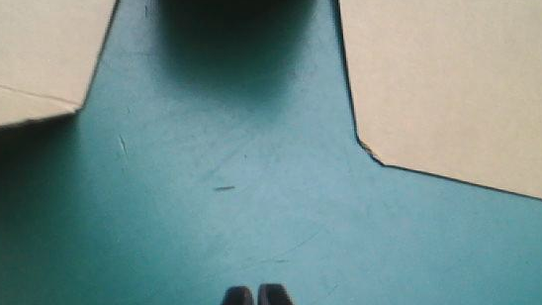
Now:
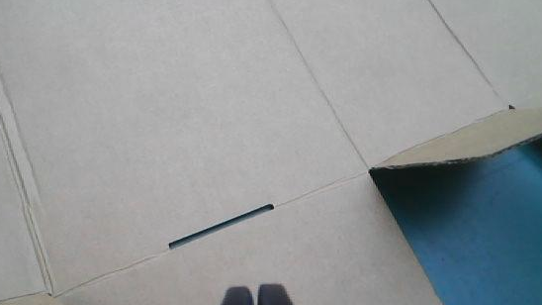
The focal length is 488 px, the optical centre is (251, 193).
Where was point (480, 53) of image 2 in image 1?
out of view
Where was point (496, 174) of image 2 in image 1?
out of view
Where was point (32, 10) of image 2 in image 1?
out of view
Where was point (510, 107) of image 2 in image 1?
out of view
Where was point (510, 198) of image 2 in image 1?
out of view
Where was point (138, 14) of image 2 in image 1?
out of view
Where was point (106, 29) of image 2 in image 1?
out of view
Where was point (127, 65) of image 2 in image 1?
out of view
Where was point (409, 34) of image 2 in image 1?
out of view
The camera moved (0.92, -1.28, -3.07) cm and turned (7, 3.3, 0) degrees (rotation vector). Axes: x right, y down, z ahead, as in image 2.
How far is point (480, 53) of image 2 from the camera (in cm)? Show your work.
Match in image 1: out of view, so can't triangulate
Depth ≈ 32.2 cm
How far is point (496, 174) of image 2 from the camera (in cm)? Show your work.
Match in image 1: out of view, so can't triangulate
Depth ≈ 28.8 cm
